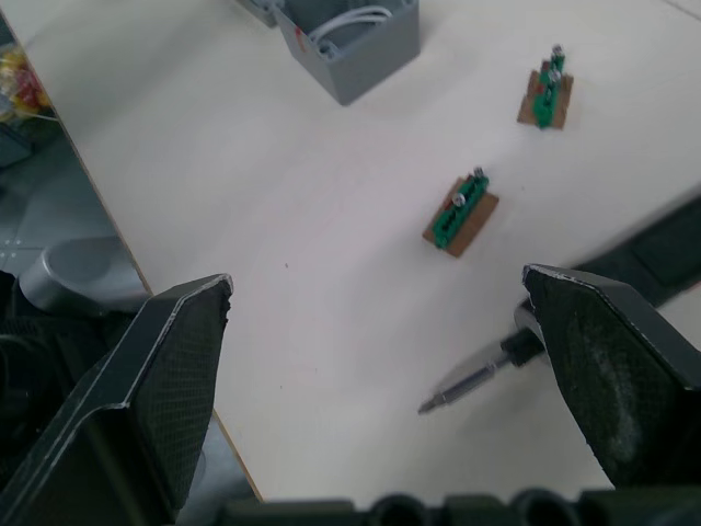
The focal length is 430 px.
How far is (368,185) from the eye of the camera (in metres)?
0.272

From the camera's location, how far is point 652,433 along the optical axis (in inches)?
2.50

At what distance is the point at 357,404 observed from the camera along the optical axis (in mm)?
226

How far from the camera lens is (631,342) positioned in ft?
0.218

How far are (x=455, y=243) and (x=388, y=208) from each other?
4.7 cm

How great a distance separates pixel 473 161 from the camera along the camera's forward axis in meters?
0.261

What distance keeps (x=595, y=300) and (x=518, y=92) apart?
0.234 metres

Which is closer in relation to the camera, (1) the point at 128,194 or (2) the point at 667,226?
(2) the point at 667,226

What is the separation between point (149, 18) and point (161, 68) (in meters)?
0.068

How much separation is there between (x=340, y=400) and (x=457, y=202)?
0.125m

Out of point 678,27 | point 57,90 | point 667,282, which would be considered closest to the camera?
point 667,282

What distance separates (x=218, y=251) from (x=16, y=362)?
0.737ft

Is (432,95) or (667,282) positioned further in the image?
(432,95)

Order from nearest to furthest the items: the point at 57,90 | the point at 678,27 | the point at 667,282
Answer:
the point at 667,282 < the point at 678,27 < the point at 57,90

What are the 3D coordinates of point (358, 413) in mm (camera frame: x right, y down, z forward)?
(5, 81, 225)

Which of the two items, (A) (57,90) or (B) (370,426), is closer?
(B) (370,426)

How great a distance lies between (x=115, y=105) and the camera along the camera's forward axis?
0.351 meters

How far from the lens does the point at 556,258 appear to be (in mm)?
228

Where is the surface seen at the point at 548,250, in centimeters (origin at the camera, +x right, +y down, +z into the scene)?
(10.7, -0.4, 23.1)

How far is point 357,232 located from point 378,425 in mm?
110

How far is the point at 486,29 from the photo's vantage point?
29.5 centimetres

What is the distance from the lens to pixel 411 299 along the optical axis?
23.9 centimetres

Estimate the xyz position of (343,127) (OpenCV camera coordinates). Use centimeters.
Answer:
(-0.4, -8.9, 29.3)
